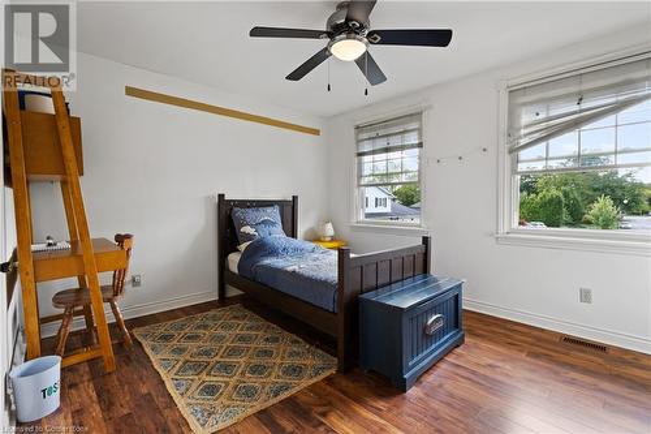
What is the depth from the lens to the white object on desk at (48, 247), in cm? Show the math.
Opposite edges: (31, 248), (70, 245)
Physical size parallel to the image plane ≈ 28.2 cm
Size in the image = √((70 - 31)² + (248 - 245)²) = 39 px
Focal length ≈ 300 px
Distance from the camera = focal length · physical size / size in the image = 300 · 28.2 / 39 = 216.9 cm
